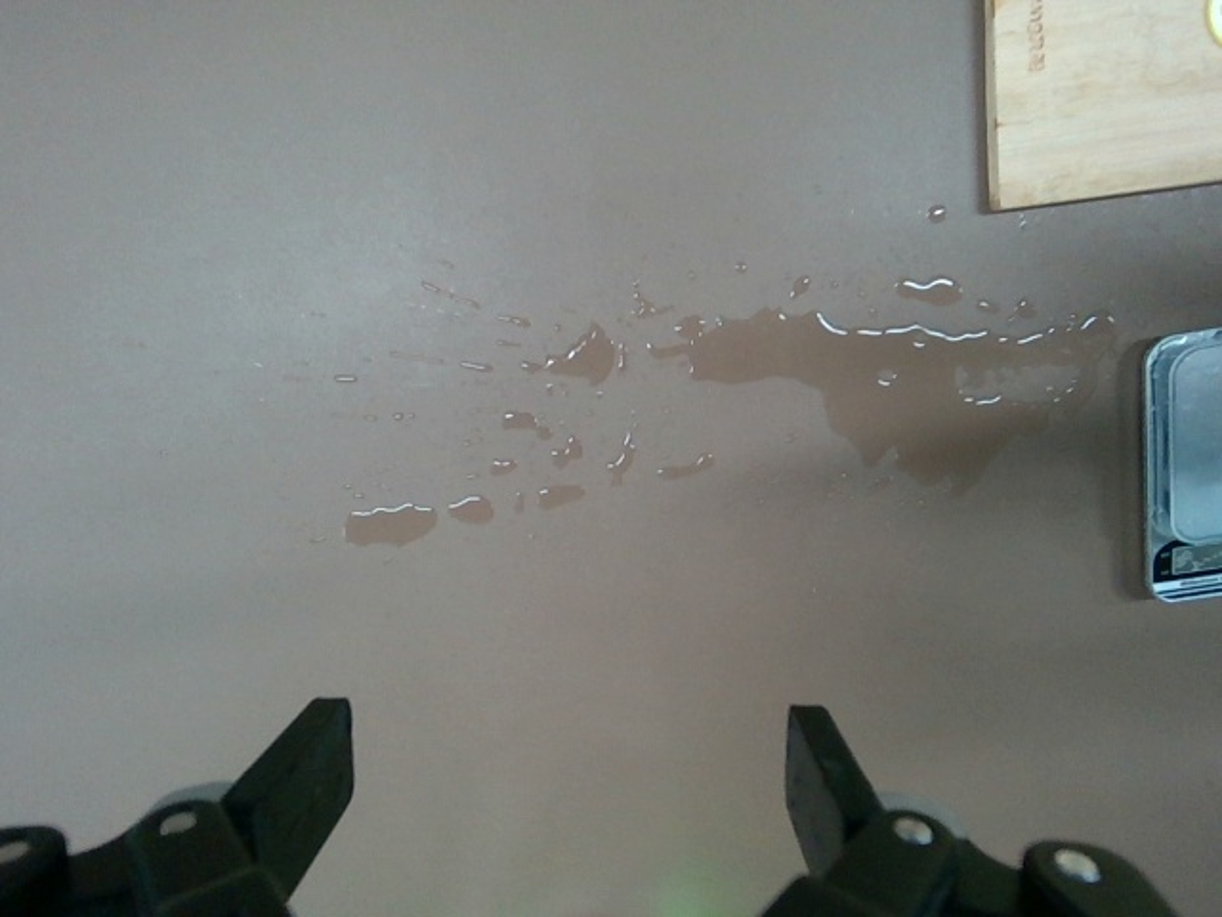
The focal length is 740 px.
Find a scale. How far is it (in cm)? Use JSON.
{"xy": [1184, 467], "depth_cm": 51.8}
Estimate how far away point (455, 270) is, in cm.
52.8
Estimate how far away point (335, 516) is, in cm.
57.0
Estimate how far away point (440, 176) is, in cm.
51.4
